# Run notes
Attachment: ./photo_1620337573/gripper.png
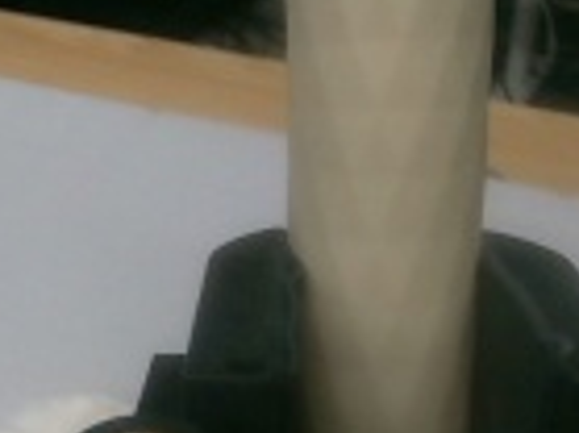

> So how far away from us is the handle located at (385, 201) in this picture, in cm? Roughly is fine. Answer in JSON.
{"estimate_cm": 9}
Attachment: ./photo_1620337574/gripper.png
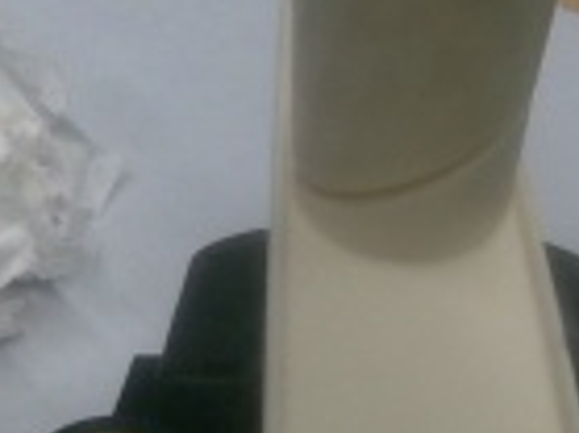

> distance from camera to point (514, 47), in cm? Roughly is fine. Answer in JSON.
{"estimate_cm": 8}
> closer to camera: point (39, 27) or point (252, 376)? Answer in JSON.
{"estimate": "point (252, 376)"}
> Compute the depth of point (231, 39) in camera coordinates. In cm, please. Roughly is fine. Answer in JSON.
{"estimate_cm": 37}
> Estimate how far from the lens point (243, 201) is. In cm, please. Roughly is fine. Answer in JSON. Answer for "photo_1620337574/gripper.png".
{"estimate_cm": 29}
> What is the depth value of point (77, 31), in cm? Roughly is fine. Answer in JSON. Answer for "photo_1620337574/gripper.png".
{"estimate_cm": 36}
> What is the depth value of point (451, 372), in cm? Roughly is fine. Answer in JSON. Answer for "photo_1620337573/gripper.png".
{"estimate_cm": 10}
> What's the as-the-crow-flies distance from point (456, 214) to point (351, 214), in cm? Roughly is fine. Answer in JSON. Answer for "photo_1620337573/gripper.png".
{"estimate_cm": 1}
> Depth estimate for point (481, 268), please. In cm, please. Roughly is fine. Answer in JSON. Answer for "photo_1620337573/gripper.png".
{"estimate_cm": 10}
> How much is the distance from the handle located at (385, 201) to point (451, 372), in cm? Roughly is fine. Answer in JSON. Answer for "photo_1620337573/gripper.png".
{"estimate_cm": 2}
